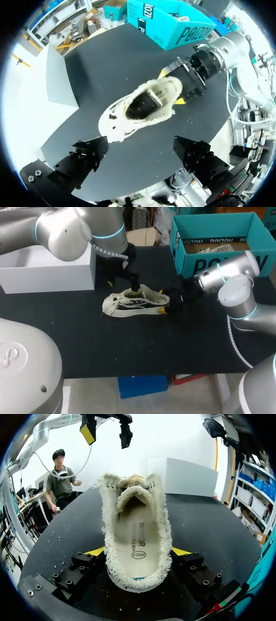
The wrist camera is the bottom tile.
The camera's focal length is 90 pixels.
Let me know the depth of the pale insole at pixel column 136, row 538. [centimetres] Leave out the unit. 11.8
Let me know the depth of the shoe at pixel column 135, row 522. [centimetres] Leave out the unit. 13.5
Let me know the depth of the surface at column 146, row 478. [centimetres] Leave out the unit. 14.8
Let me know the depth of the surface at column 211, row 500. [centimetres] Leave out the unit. 30.5
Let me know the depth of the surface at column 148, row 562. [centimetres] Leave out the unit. 9.2
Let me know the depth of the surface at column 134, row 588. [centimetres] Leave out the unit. 6.4
